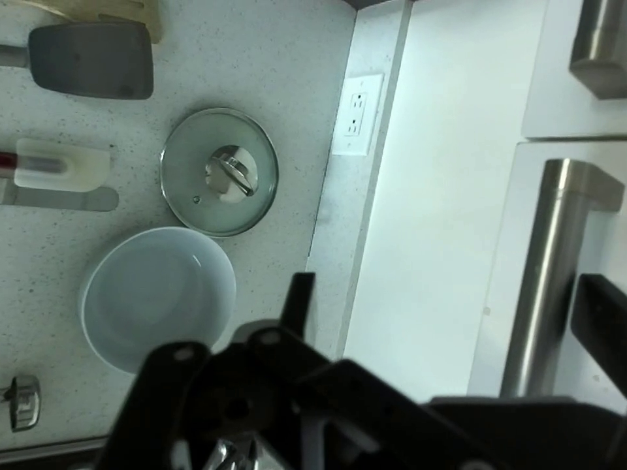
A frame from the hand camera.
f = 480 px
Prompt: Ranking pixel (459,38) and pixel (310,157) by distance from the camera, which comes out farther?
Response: pixel (310,157)

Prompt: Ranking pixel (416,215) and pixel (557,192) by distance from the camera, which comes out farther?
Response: pixel (416,215)

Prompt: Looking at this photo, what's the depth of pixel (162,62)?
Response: 0.592 m

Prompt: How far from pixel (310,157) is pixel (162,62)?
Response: 0.249 m

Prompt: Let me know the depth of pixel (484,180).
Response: 0.568 m

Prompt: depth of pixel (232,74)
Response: 0.649 m

